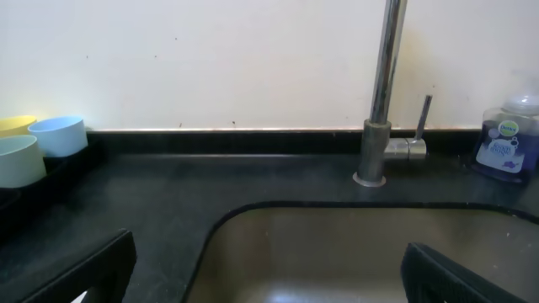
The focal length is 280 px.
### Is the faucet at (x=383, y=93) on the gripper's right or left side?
right

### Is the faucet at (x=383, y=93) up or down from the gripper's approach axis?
down

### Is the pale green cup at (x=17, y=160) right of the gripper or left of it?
left

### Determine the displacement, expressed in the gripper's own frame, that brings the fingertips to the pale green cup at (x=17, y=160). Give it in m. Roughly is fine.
0.35 left; 0.11 down; 0.25 forward

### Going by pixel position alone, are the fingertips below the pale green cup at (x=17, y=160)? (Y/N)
Y

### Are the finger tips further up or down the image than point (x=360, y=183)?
down

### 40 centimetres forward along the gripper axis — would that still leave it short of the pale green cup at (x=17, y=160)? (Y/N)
N

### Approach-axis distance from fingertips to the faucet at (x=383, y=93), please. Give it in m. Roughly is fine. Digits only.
0.31

